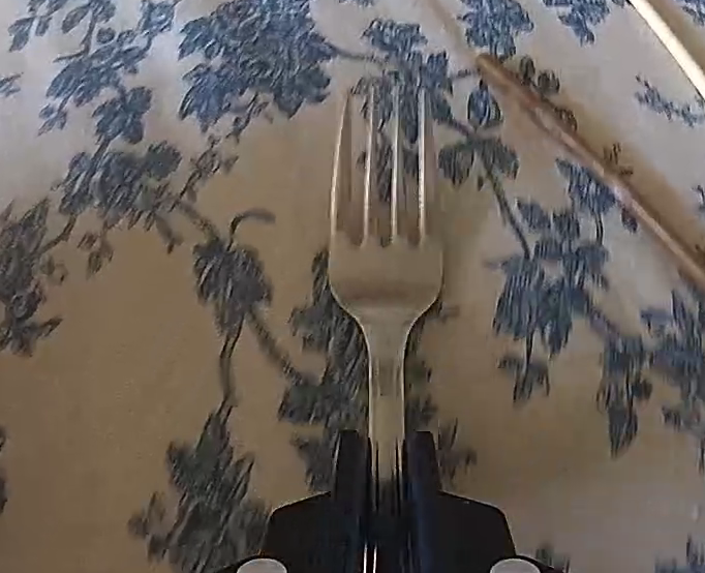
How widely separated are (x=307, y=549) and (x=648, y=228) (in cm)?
12.4

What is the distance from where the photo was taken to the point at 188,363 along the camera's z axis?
14.4 cm

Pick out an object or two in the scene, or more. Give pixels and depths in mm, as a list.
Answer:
- dark chopstick (690, 272): 151 mm
- metal fork (385, 251): 153 mm

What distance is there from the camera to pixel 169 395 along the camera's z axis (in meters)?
0.141

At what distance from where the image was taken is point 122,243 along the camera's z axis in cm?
15.9

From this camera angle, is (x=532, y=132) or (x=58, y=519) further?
(x=532, y=132)

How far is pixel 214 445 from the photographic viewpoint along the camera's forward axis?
0.135 meters

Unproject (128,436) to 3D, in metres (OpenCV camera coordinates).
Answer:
(-0.051, 0.034, 0.136)

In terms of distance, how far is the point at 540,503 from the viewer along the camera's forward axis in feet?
0.418

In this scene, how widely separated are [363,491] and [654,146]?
0.443 ft

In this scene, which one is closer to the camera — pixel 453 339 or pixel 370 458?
pixel 370 458

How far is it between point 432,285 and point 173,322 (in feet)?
0.205

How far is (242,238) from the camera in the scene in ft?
0.522

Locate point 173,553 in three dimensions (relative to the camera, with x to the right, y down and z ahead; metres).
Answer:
(-0.039, 0.057, 0.124)

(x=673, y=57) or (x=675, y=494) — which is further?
(x=673, y=57)

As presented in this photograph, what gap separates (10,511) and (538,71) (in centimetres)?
19.2

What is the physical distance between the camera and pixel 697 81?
0.180 meters

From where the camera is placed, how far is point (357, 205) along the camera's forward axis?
160 millimetres
